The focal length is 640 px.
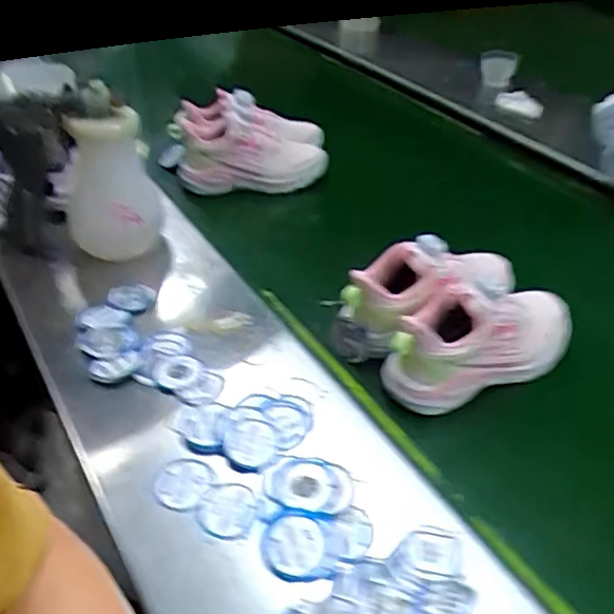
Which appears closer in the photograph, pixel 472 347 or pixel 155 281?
pixel 472 347

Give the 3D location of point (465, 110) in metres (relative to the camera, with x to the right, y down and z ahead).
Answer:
(0.254, -0.314, 1.014)

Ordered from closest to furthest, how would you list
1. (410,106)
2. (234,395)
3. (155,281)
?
1. (234,395)
2. (155,281)
3. (410,106)

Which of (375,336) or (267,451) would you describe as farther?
(375,336)

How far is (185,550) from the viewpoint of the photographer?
47.8cm

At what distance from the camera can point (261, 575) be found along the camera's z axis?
458mm

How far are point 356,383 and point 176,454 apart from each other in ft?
0.64

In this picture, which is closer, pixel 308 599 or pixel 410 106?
pixel 308 599

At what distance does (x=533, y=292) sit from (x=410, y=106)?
518 millimetres

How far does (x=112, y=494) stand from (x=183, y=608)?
110mm

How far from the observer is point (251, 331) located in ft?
2.17

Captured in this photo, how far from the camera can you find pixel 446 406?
615mm

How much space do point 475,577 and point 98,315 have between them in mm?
433

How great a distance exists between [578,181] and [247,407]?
22.54 inches

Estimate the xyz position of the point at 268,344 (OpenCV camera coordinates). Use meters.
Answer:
(-0.039, 0.038, 0.647)

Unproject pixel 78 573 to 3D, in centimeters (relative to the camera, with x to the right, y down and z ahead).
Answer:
(-12.5, 14.6, 34.8)

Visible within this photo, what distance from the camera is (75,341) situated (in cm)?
63.0

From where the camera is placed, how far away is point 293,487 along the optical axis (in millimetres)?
514

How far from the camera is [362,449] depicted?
55.2 centimetres

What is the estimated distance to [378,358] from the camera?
0.64 m

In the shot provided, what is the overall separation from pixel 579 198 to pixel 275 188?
41.0 centimetres

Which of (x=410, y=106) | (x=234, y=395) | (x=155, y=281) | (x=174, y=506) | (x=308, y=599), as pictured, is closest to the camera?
(x=308, y=599)

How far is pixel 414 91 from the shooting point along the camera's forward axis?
1.07 metres
